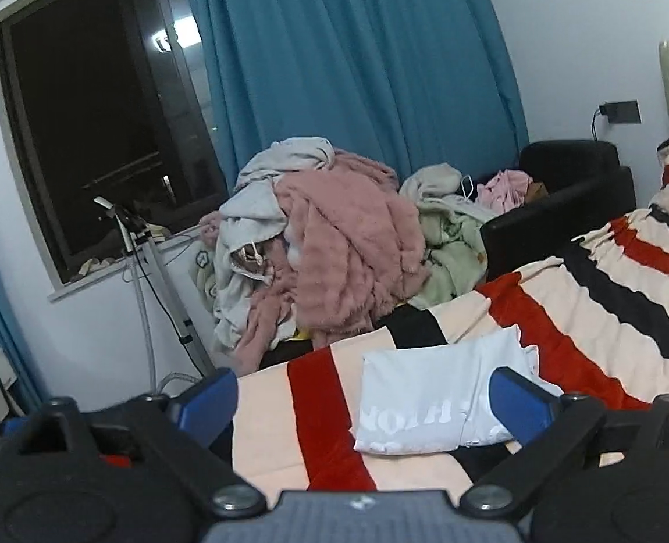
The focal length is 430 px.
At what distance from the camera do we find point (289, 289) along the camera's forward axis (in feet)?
4.559

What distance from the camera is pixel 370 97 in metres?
1.790

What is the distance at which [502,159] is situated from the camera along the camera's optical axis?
1.968 m

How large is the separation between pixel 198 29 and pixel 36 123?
908 millimetres

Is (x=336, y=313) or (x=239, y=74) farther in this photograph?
(x=239, y=74)

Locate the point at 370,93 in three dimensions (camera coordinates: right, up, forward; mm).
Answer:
(149, 780, 1780)

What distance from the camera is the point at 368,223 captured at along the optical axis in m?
1.334

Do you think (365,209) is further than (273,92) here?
No

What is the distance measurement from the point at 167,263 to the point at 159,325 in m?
0.267

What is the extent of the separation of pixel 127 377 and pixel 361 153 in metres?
1.502

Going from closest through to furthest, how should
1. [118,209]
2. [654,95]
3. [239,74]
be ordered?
[654,95]
[118,209]
[239,74]

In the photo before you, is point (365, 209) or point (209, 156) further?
point (209, 156)

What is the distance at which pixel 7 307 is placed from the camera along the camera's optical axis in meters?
1.630

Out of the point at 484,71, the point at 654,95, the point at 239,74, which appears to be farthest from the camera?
the point at 484,71

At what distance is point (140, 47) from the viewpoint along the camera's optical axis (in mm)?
1667

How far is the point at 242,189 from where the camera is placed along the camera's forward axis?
1.513 m

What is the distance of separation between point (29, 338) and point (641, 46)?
2.851 metres

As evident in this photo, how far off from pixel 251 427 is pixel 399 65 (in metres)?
1.628

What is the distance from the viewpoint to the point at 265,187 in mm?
1416

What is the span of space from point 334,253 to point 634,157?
1.206m

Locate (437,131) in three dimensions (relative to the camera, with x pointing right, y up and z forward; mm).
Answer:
(465, 644, 1863)

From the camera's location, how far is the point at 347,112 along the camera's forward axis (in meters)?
1.774

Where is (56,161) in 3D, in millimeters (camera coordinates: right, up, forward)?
(-1322, 510, 1689)
